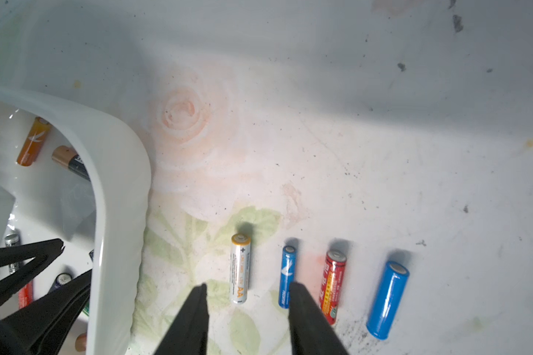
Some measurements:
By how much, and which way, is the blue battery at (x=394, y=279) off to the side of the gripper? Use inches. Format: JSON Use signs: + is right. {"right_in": 3.9}
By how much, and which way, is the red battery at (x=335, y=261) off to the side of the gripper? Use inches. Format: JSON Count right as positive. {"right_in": 2.5}
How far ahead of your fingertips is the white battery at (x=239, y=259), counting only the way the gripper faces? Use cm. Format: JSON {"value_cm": 6.6}
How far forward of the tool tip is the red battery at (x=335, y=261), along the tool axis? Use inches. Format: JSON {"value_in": 2.3}
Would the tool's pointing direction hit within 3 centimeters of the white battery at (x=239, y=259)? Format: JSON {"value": false}
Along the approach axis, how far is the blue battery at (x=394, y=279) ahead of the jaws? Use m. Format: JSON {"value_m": 0.048}
